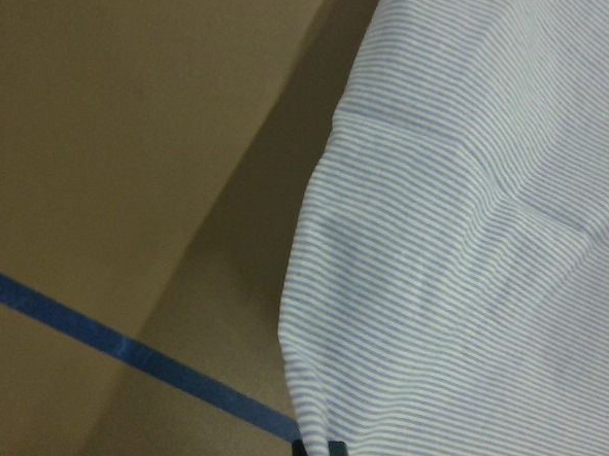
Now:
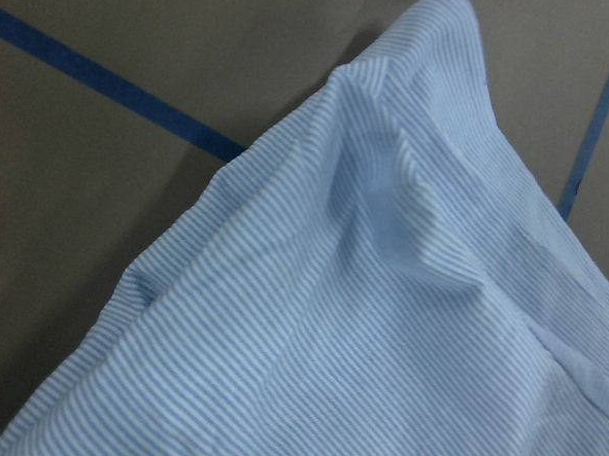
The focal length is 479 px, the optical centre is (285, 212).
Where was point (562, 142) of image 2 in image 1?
out of view
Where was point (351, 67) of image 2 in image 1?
out of view
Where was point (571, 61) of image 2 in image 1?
out of view
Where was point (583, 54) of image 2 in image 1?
out of view
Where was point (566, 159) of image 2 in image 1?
out of view
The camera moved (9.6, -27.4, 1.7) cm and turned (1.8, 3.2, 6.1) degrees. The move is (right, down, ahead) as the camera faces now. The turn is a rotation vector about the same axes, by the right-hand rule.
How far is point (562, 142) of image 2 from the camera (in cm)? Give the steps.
Same point in image 1: out of view, so can't triangulate
Depth by eye ≈ 26.7 cm
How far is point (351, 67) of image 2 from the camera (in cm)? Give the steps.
Same point in image 1: out of view, so can't triangulate
Depth by eye ≈ 18.9 cm
